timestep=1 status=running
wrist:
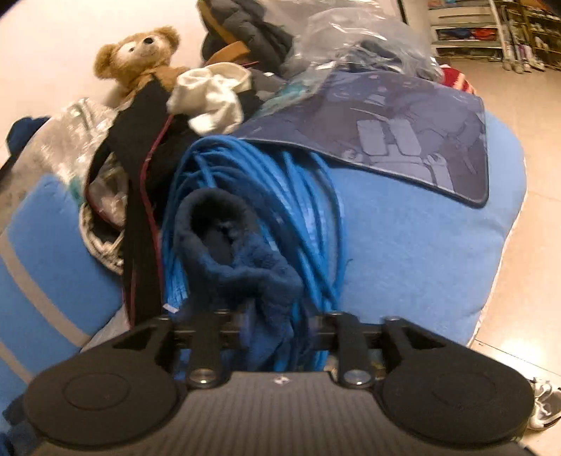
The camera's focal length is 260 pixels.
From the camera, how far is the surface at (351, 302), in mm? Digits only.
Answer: 173
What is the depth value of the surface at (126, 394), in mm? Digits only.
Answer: 42
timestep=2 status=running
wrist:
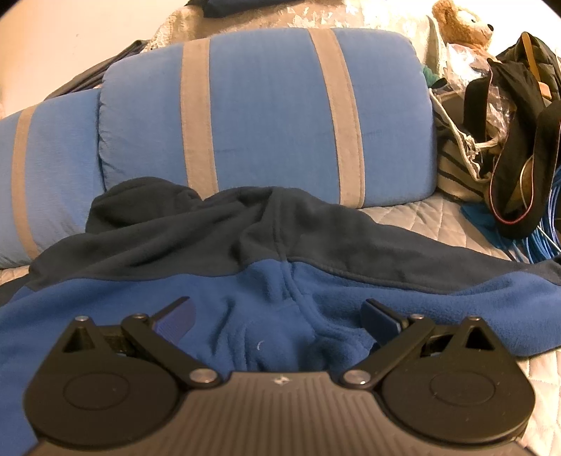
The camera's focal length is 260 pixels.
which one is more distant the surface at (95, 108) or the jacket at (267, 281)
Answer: surface at (95, 108)
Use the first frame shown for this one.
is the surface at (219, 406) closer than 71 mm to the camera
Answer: Yep
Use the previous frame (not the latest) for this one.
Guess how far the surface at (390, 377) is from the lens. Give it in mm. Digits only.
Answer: 52
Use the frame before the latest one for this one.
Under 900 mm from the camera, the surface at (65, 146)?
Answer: Yep
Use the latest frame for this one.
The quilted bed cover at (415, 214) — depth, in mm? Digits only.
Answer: 376
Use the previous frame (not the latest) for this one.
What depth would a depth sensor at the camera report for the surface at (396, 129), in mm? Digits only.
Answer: 219
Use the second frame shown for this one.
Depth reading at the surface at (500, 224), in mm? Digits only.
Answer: 277
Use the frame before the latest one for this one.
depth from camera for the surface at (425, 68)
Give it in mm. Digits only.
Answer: 364
